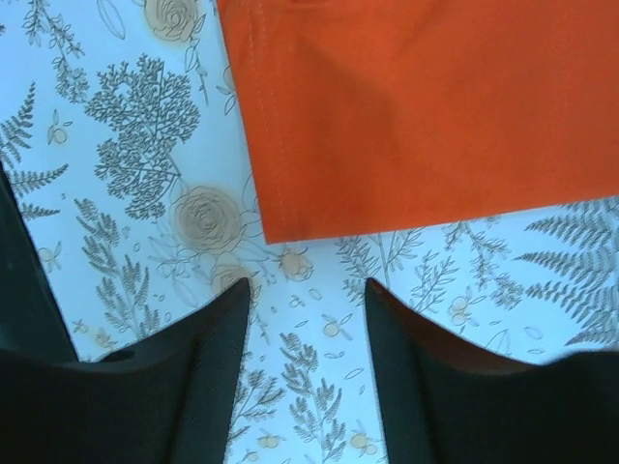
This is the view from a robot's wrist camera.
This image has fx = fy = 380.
Question: how far away is the point at (419,43) from the camera in this shot
a: 7 in
b: 12 in
c: 4 in
d: 21 in
Answer: a: 7 in

Question: Now find how far the point at (327,296) is from the point at (461,148).
a: 2 in
b: 4 in
Answer: b: 4 in

Question: Compute the depth of the point at (461,148) in camera coordinates.
a: 41 in
b: 7 in
c: 13 in
d: 23 in
Answer: b: 7 in

Question: Tell me which of the point at (327,296) and the point at (250,77) sits nearer to the lens.
a: the point at (327,296)
b: the point at (250,77)
Answer: b: the point at (250,77)

Question: If I'm looking through this camera, how far away is the point at (594,70)?
a: 7 in
b: 12 in
Answer: a: 7 in

Question: Depth reading at the point at (558,265)?
a: 6 in
b: 8 in
Answer: b: 8 in

Question: the depth at the point at (382,208)?
a: 26 in
b: 14 in
c: 47 in
d: 8 in
Answer: d: 8 in

